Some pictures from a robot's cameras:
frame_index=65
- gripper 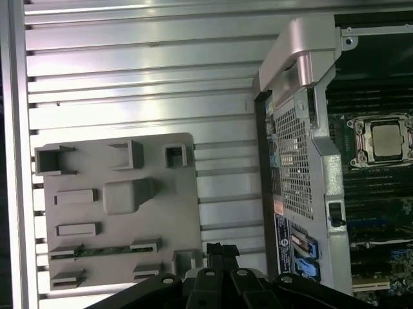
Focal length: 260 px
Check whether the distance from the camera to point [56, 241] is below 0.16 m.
Nope.
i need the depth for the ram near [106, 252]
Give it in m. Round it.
0.35
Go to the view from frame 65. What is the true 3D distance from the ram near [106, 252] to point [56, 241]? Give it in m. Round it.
0.08
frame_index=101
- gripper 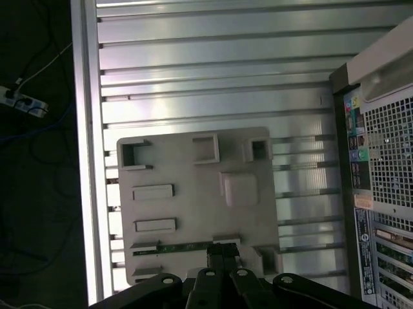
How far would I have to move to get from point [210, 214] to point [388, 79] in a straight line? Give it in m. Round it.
0.27
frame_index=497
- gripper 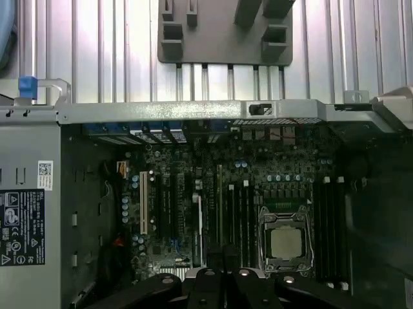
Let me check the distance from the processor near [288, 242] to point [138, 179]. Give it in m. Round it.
0.23
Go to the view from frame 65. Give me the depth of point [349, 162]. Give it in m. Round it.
0.36
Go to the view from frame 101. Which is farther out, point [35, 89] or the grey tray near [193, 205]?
point [35, 89]
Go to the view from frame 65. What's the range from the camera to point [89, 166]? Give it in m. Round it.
0.36
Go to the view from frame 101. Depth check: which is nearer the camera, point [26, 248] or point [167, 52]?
point [167, 52]
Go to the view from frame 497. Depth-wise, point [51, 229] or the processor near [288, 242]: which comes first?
point [51, 229]
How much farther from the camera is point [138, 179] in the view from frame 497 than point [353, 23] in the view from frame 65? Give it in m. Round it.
0.15
